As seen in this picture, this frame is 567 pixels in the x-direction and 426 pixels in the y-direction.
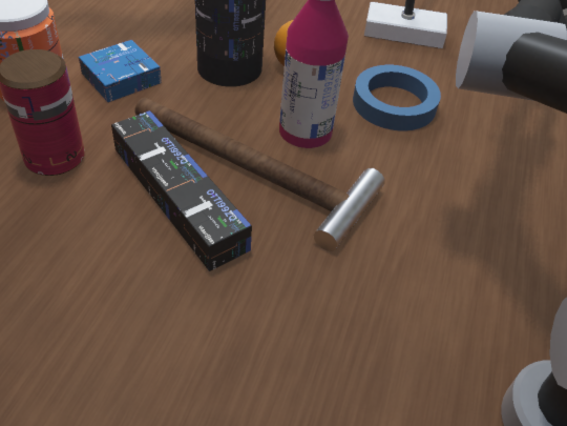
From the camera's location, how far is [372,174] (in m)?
0.659

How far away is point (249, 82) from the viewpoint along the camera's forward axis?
0.800m

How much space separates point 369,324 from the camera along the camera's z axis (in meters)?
0.560

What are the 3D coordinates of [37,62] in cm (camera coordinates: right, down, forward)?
(-24.4, -14.9, 59.4)

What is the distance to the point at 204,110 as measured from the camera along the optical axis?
0.755 meters

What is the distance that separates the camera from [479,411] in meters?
0.511

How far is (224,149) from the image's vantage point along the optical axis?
0.679 metres

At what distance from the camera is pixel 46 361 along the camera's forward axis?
512 millimetres

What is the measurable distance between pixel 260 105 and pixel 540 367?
443 mm

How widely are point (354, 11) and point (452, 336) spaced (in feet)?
1.908

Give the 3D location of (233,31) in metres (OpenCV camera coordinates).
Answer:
(-0.061, -0.221, 0.734)

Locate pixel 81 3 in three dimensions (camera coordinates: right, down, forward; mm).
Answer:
(-307, -317, 911)

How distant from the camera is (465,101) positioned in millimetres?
807

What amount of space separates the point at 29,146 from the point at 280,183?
26.5 centimetres

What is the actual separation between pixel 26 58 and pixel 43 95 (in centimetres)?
4.9

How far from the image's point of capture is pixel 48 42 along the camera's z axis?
0.690 m
